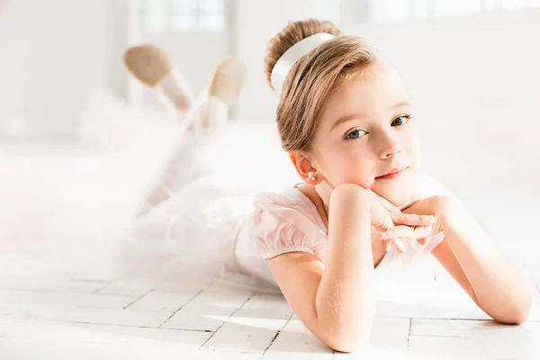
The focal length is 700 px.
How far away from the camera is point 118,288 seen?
1467 mm

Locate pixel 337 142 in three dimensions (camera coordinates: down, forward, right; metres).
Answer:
(-0.06, 1.09, 0.10)

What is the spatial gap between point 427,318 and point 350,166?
1.09ft

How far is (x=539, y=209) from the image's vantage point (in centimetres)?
265

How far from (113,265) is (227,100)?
23.3 inches

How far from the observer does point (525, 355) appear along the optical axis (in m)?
1.00

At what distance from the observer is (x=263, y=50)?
15.0 feet

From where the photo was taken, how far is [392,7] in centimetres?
420

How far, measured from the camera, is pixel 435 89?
12.9ft

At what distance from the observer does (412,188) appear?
44.1 inches

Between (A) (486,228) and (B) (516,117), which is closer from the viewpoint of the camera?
(A) (486,228)

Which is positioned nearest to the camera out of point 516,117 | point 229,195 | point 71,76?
point 229,195

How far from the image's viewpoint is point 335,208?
3.41 feet

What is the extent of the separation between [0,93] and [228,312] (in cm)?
459

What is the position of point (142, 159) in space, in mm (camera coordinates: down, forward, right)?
(-79, 2738, -496)

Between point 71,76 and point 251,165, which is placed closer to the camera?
point 251,165

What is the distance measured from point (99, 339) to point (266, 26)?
368 centimetres

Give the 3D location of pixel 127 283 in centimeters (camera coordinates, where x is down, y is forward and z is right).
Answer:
(22, 151, -31)

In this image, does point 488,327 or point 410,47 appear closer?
point 488,327

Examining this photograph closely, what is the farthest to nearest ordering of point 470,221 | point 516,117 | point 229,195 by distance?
1. point 516,117
2. point 229,195
3. point 470,221

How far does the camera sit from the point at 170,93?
2080 millimetres

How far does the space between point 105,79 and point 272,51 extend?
4.30 m

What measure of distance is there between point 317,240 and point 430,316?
0.25m
